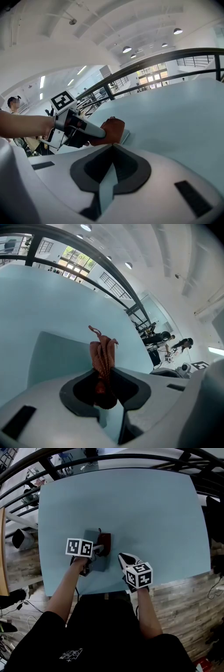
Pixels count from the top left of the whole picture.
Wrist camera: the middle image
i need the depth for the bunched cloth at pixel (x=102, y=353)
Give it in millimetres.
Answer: 100 mm.
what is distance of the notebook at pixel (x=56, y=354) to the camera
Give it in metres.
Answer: 0.098 m.
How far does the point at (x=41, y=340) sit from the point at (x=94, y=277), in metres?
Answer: 7.500 m.
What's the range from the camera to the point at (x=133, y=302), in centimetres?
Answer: 338.4 cm.
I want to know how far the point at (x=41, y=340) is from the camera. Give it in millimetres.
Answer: 86 mm.
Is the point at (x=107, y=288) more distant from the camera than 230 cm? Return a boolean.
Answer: True
